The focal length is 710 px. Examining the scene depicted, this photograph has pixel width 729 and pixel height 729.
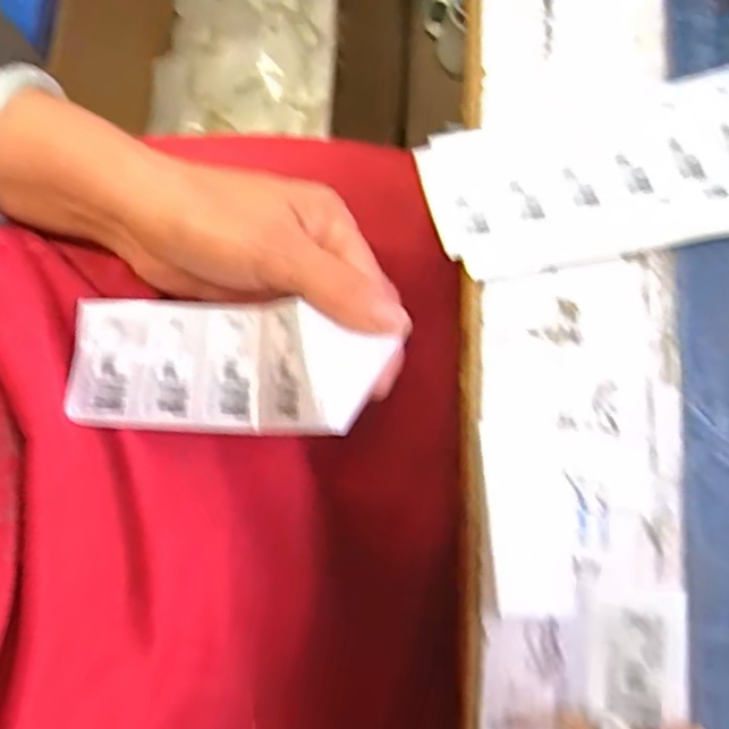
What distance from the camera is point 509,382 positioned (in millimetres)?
320

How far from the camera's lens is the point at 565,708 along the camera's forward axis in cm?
30.1

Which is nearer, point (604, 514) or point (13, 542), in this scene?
point (13, 542)

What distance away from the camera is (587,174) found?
31.6 centimetres

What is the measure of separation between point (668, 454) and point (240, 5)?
39.69 inches

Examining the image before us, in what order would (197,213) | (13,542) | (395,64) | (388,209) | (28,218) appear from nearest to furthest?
1. (13,542)
2. (197,213)
3. (28,218)
4. (388,209)
5. (395,64)

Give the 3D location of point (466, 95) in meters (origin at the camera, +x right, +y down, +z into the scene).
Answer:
(0.050, -0.131, 0.338)

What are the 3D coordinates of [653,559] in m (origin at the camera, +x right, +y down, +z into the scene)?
(0.121, 0.082, 0.305)

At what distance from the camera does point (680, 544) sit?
308 mm

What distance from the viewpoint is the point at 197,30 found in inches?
40.54

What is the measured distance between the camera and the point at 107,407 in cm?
29.0

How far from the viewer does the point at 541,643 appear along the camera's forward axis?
0.305 metres

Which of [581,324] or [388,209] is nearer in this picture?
[581,324]

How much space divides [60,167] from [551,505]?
24.9cm

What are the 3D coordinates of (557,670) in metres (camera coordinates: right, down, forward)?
(0.080, 0.127, 0.304)

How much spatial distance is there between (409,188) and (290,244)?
145 mm

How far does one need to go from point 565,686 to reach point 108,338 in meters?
0.238

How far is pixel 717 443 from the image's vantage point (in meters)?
0.316

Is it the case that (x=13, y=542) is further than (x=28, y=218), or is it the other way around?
(x=28, y=218)

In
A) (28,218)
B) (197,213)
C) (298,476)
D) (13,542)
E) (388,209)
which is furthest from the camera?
(388,209)

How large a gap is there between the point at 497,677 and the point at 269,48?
1036 mm

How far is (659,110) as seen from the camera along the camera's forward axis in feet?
1.043

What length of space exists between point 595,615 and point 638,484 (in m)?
0.083
